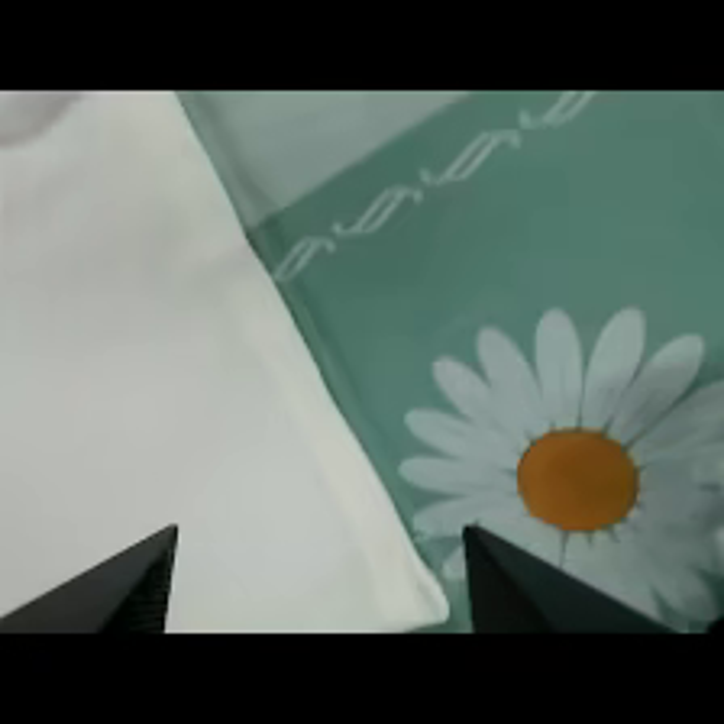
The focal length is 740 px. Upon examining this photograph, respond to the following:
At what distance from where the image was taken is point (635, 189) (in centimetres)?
22.5

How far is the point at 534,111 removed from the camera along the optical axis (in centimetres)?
23.0

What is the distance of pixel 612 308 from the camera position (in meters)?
0.233

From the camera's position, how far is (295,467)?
0.290m

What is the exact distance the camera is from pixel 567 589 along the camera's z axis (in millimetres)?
151

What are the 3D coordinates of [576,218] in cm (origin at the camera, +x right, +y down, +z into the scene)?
(8.3, -5.8, 23.3)

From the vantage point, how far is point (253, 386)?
11.49 inches

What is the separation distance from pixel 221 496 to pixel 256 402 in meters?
0.044

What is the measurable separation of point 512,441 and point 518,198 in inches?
3.15

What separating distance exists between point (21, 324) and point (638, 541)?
0.266 m

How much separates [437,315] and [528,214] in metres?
0.043

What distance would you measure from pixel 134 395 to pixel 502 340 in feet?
0.513

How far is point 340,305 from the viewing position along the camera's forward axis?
0.883ft

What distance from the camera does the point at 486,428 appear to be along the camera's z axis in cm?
25.5

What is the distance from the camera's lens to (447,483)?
0.262 metres

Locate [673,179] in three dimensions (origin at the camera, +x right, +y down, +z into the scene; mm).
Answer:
(106, -66, 220)

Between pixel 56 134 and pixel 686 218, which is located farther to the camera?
pixel 56 134

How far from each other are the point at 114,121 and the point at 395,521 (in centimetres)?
19.1

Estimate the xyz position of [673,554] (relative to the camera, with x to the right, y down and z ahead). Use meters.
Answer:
(0.117, 0.049, 0.243)
